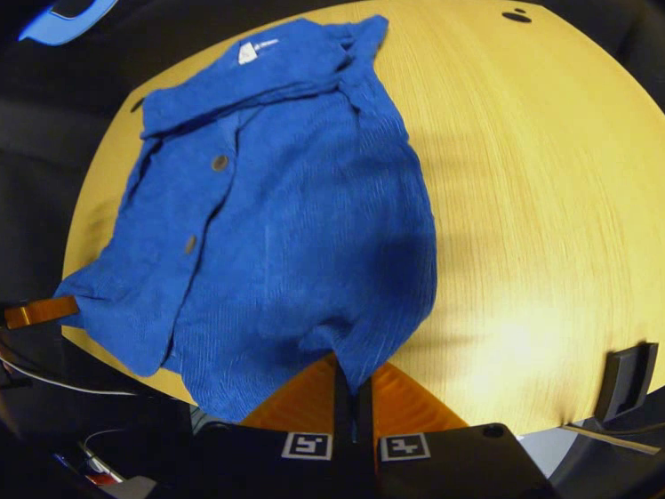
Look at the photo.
Is the surface at x=307, y=227 more remote from the camera than the surface at x=541, y=358? yes
What's the distance from my viewpoint to the surface at x=400, y=92 in cm? 25.1
how far away is the surface at x=307, y=163 from the surface at x=188, y=374
Use cm. 25.7
Straight-line distance, the surface at x=307, y=227 to the surface at x=541, y=358 in cm? 22.2
Is it the surface at x=532, y=401 or the surface at x=188, y=374 that's farther from the camera? surface at x=188, y=374
Please compare the surface at x=307, y=163 and the surface at x=484, y=378 and say which is nearer to the camera. surface at x=484, y=378
Judging from the image, how far is the surface at x=484, y=378 from the surface at x=532, y=401 in cm? 5.0
